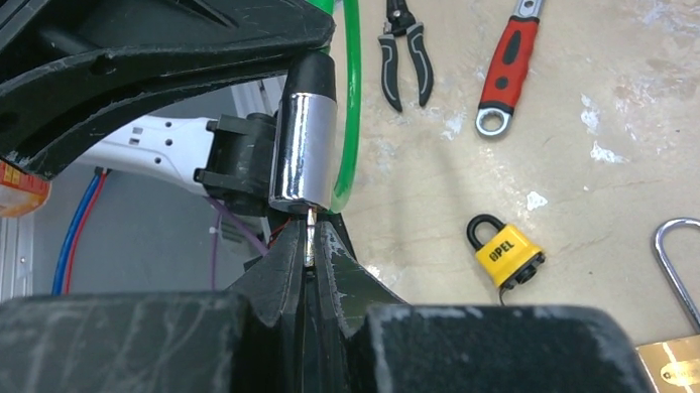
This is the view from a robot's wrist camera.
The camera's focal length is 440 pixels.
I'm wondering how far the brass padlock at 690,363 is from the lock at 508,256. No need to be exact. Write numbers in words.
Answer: five inches
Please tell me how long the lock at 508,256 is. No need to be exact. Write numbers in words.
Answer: three inches
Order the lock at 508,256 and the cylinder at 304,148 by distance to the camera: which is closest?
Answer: the cylinder
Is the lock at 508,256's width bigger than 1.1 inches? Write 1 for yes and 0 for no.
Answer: 1
